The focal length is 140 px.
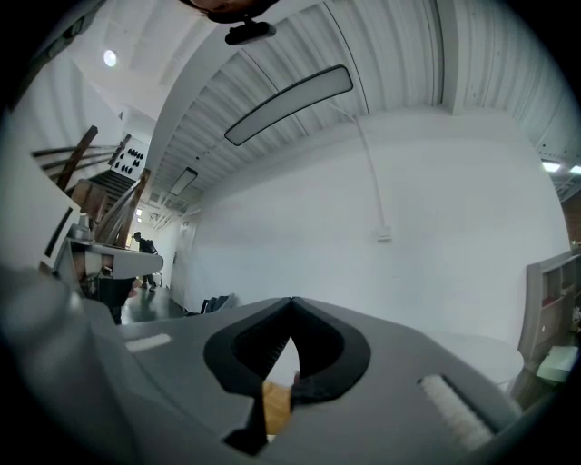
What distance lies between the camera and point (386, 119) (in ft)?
3.01

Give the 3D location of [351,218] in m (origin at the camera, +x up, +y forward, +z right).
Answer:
(0.077, 0.905, 0.411)

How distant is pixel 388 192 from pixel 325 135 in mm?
907

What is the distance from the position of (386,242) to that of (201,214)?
2.85 meters

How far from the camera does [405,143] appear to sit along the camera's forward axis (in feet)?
2.60

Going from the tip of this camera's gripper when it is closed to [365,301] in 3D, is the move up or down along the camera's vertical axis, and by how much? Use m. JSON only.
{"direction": "down", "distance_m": 0.382}

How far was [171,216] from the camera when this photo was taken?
3.64 metres

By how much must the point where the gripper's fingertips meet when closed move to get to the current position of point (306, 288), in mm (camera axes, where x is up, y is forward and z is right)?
(-373, 833, 106)

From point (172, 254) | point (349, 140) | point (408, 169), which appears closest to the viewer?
point (408, 169)

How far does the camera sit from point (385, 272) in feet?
2.31

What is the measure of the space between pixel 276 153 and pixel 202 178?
5.483 ft

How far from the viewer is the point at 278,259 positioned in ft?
3.74

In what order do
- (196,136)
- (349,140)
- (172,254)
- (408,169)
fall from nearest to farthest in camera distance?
(408,169), (349,140), (196,136), (172,254)

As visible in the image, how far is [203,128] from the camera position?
1.26 meters

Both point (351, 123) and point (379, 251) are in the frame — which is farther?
point (351, 123)

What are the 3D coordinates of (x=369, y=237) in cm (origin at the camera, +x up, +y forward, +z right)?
(-5.2, 81.1, 49.0)

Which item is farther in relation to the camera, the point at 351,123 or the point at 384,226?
the point at 351,123

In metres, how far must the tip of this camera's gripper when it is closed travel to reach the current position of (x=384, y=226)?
0.88

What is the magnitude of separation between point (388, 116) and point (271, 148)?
4.546ft

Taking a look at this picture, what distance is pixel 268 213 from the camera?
4.433 feet

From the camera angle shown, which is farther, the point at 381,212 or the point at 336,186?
the point at 336,186

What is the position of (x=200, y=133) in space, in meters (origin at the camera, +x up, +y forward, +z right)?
(1.220, 1.316, -1.170)

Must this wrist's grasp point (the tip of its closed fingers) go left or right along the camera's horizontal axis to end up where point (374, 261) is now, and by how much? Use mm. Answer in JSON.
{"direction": "right", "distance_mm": 509}

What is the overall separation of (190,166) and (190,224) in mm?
1283

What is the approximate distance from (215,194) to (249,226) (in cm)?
134.0

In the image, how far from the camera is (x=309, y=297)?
2.971ft

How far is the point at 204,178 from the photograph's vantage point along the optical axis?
89.88 inches
